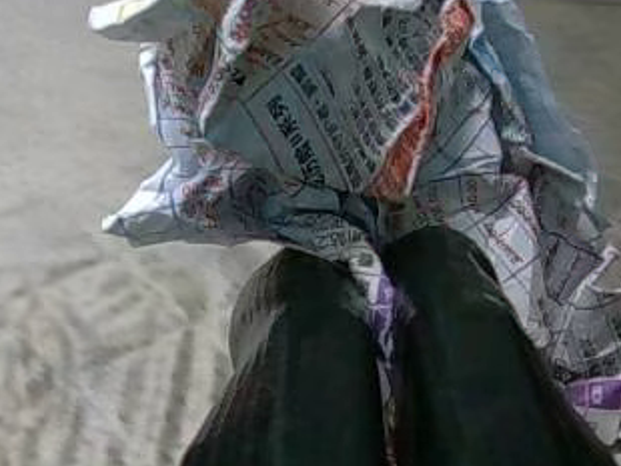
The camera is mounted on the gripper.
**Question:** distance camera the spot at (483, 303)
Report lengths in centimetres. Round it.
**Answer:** 7 centimetres from the camera.

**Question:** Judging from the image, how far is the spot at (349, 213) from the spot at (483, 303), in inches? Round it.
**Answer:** About 1 inch, straight-line.

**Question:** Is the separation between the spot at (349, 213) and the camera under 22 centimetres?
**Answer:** yes

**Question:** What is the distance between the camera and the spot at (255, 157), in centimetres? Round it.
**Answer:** Roughly 9 centimetres.

